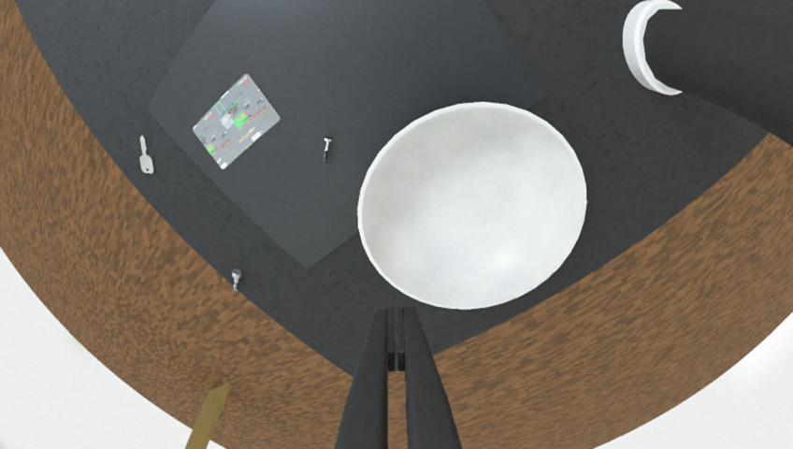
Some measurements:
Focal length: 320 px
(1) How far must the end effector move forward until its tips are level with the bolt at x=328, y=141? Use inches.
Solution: The remaining forward travel before the fingers are even with the bolt at x=328, y=141 is 7.1in.
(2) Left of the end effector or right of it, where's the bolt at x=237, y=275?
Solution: Compared with the jaws, the bolt at x=237, y=275 is off to the left.
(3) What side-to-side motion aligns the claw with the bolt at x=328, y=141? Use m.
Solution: The side-to-side move that centers the gripper on the bolt at x=328, y=141 is 0.055m to the left.
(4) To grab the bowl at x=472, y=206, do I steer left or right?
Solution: In this image, the bowl at x=472, y=206 sits on the gripper's right.
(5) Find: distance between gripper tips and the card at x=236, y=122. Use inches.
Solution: Distance from the claw tips to the card at x=236, y=122 is estimated at 9.6in.
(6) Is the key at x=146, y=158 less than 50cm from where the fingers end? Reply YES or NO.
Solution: YES
